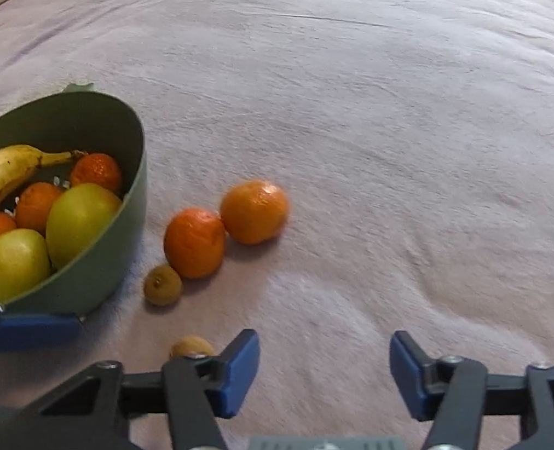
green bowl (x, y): [138, 179]
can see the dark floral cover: No
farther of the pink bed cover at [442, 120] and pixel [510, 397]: The pink bed cover at [442, 120]
